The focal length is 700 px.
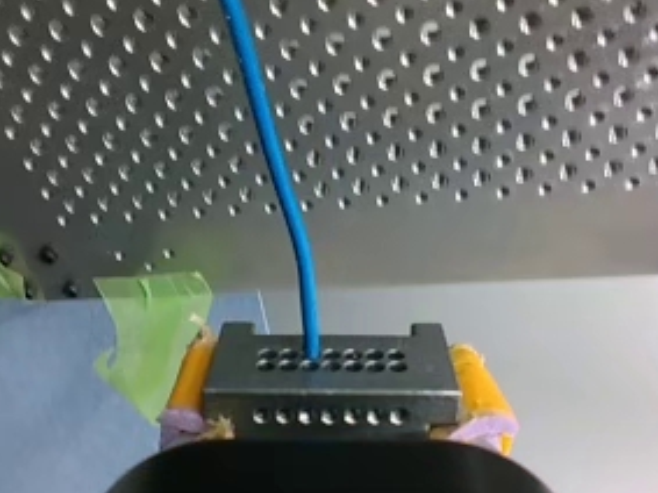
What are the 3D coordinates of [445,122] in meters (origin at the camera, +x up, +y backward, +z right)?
(0.057, -0.325, 0.054)

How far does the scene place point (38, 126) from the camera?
0.348 metres

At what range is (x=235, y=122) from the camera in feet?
1.100

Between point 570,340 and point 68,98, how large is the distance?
0.329 m

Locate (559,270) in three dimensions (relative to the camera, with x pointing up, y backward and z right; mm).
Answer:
(-14, -388, 127)

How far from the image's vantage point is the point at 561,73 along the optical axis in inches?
11.94

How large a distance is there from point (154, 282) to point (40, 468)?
10.86 inches

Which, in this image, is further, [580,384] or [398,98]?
[580,384]

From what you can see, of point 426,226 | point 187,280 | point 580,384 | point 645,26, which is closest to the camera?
point 645,26

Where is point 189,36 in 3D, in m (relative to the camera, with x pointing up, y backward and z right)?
(0.091, -0.306, -0.061)

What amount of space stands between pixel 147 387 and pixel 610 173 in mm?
274

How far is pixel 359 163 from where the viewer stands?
0.347m

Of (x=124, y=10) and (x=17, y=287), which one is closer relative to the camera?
(x=124, y=10)

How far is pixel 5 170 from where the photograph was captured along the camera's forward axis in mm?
371

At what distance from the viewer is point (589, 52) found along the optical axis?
29.5 cm

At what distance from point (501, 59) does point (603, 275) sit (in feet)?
0.496

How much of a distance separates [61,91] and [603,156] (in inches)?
10.13

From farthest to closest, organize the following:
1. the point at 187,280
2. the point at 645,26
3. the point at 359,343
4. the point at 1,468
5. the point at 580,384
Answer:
the point at 1,468 → the point at 580,384 → the point at 187,280 → the point at 645,26 → the point at 359,343

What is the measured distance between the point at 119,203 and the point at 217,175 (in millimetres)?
61

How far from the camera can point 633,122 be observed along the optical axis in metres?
0.317

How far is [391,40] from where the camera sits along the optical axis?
30.1 cm

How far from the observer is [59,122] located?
34.5 centimetres

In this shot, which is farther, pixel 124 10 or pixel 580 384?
pixel 580 384
